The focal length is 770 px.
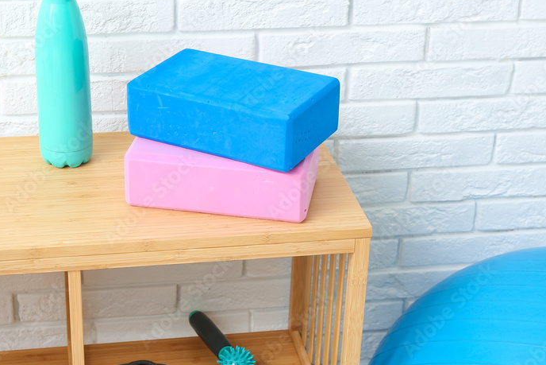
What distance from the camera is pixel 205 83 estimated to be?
43.4 inches

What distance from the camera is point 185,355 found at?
1497mm

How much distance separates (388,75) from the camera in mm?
1467

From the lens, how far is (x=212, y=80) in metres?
1.12

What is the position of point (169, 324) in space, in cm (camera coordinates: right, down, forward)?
(-21, 29, 156)

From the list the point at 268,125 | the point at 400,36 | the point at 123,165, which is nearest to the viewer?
the point at 268,125

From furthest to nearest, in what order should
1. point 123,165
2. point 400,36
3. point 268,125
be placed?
point 400,36, point 123,165, point 268,125

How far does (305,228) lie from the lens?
107 cm

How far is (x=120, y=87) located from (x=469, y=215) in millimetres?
765

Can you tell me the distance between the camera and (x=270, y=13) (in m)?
1.37

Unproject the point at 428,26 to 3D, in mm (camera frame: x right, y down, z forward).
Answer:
(286, -288, 1451)

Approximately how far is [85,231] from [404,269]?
2.69ft

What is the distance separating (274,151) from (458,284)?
1.47 ft

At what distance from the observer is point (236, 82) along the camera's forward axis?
3.67 ft

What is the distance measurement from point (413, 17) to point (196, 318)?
70 centimetres

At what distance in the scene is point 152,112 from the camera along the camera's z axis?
3.55 ft

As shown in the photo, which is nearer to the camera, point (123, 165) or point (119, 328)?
point (123, 165)

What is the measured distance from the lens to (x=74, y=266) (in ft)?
3.31

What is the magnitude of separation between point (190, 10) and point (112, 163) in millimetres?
315

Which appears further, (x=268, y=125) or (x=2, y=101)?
(x=2, y=101)

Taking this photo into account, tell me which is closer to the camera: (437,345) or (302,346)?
(437,345)

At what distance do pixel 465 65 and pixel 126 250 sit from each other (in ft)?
2.63

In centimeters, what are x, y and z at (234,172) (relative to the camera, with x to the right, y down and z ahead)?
(-5, -1, 106)
